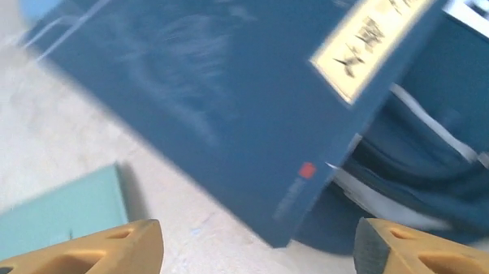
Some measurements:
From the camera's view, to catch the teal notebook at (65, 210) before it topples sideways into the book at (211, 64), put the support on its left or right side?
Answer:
right
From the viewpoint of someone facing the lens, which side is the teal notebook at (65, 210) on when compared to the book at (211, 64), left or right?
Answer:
right
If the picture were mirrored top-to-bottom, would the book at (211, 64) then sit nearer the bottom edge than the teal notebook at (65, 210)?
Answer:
yes
